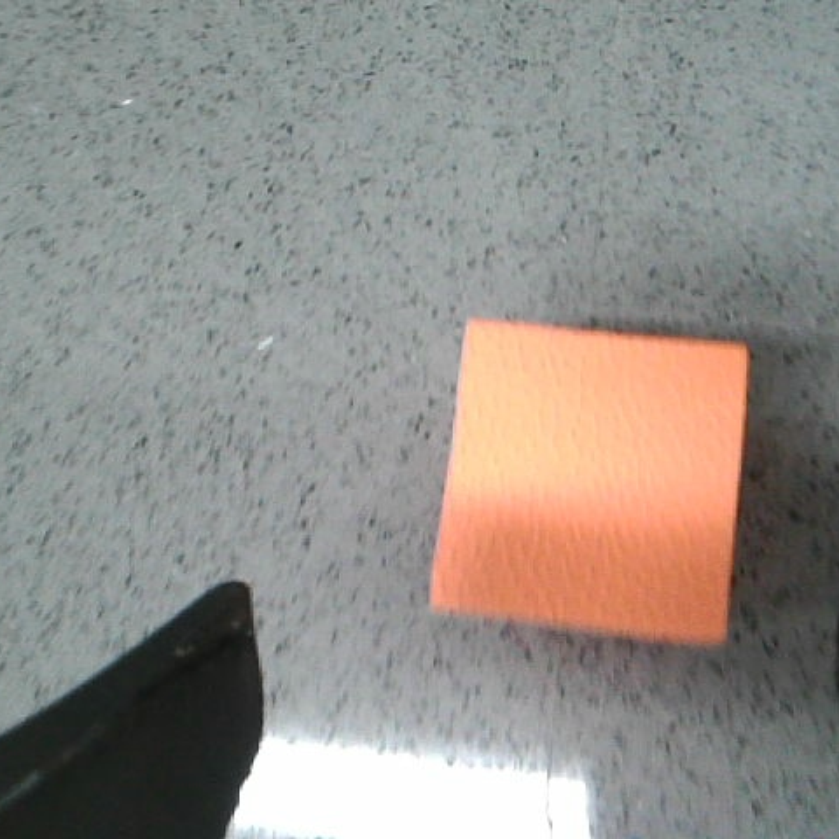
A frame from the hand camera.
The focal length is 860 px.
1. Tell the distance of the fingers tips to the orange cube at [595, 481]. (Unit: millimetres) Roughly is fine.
65mm
